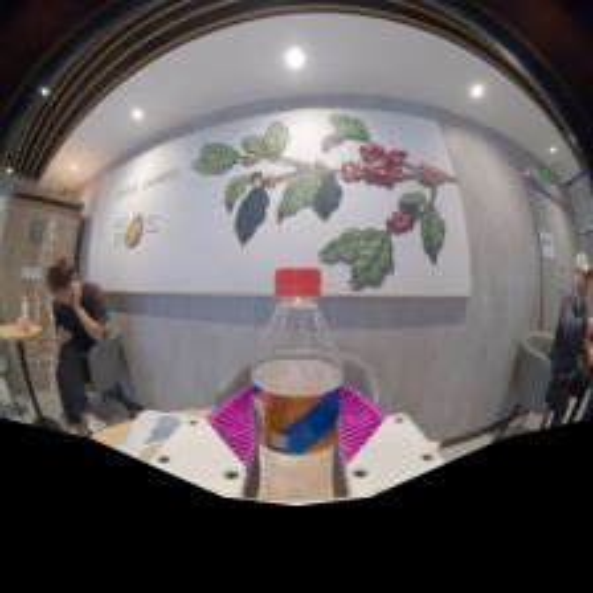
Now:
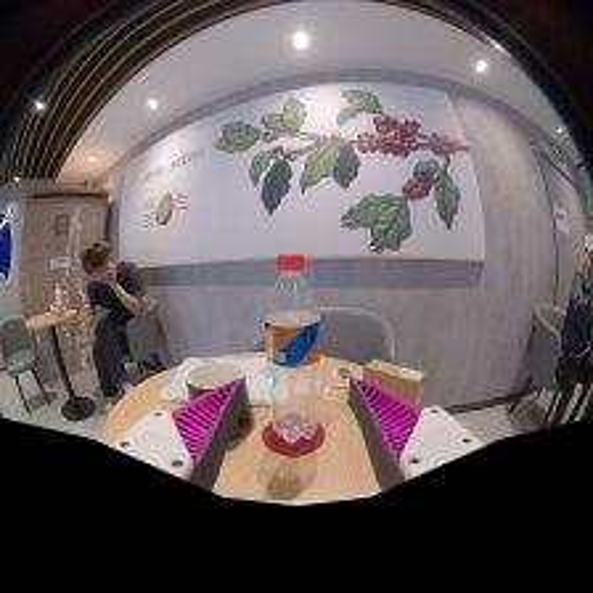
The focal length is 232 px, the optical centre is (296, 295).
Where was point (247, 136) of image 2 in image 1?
[226, 158]
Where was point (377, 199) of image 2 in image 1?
[359, 234]
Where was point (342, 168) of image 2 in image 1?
[323, 198]
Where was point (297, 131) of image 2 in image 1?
[279, 156]
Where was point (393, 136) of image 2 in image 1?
[378, 166]
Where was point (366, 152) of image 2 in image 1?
[350, 182]
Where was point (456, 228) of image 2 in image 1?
[441, 264]
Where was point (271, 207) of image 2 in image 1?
[244, 238]
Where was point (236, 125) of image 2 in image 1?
[216, 146]
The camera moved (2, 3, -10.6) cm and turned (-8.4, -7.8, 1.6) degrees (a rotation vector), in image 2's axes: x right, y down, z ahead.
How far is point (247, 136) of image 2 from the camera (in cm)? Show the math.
In image 1: (226, 158)
Lens distortion: too large to triangulate
Estimated depth: about 124.4 cm
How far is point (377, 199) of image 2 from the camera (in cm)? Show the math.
In image 1: (359, 234)
Lens distortion: too large to triangulate
Estimated depth: about 111.0 cm
